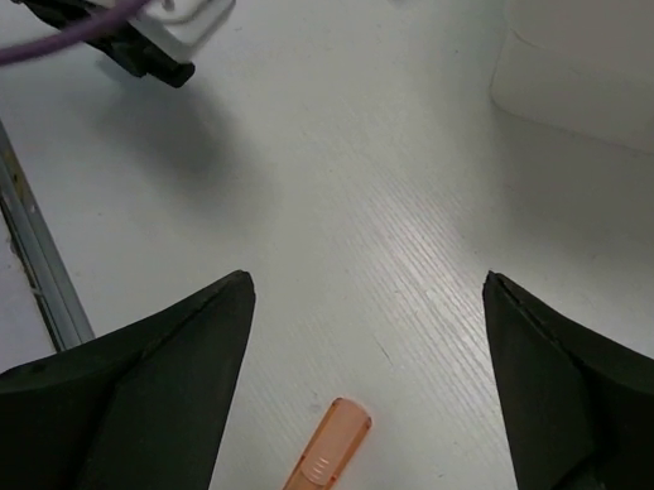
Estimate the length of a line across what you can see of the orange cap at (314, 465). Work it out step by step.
Actual span ≈ 2.5 cm
Edges: (301, 457), (338, 479)
Span in pixels = sqrt((338 - 301)^2 + (479 - 457)^2) = 43 px
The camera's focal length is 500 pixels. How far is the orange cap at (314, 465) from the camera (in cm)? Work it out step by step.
Depth = focal length * actual span / span in pixels = 500 * 2.5 / 43 = 29.1 cm
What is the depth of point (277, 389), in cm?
31.4
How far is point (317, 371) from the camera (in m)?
0.318
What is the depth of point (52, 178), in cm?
37.4
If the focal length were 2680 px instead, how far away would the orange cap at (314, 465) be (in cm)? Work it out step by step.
Depth = focal length * actual span / span in pixels = 2680 * 2.5 / 43 = 155.8 cm
